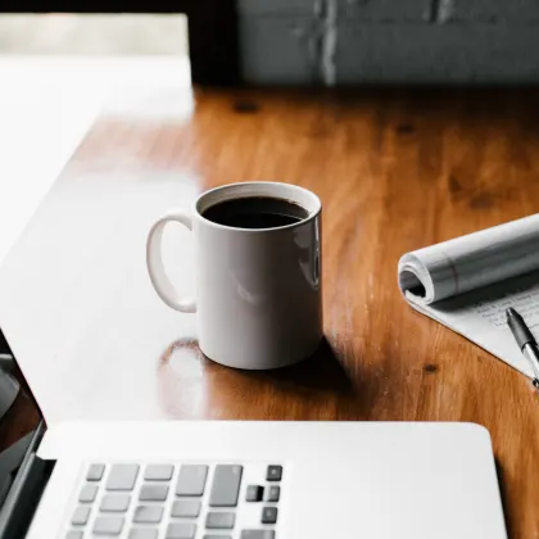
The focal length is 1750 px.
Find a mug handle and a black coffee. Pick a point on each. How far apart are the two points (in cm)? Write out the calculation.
Mug handle: at (158, 262), depth ≈ 107.6 cm
Black coffee: at (256, 212), depth ≈ 105.2 cm
Gap in the image plane ≈ 6.9 cm
Depth gap = 107.6 - 105.2 = 2.4 cm
Total distance = √(gap in the image plane² + depth gap²) = √(6.9² + 2.4²) = 7.3 cm
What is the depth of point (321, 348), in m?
1.080
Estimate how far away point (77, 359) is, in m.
1.061
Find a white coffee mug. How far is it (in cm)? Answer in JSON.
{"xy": [249, 280], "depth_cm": 101.7}
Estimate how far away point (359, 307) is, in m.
1.135
